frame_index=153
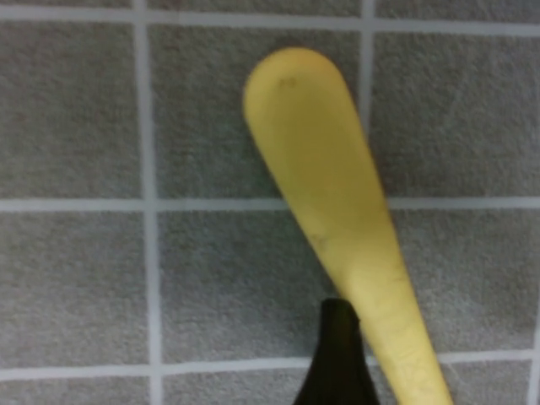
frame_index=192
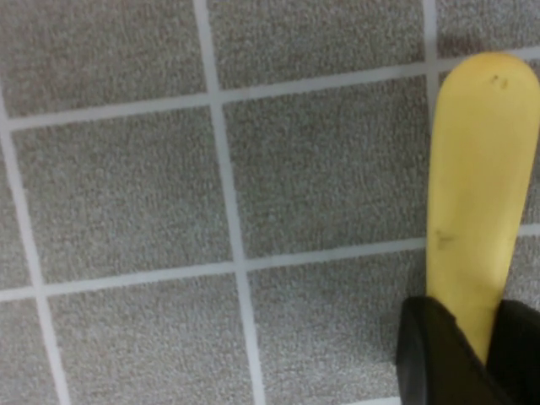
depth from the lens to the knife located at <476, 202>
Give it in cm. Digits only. 10.4
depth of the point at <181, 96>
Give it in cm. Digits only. 12.1
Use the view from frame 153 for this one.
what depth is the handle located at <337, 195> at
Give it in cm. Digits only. 11.9
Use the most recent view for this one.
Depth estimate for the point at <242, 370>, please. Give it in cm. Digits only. 13.4
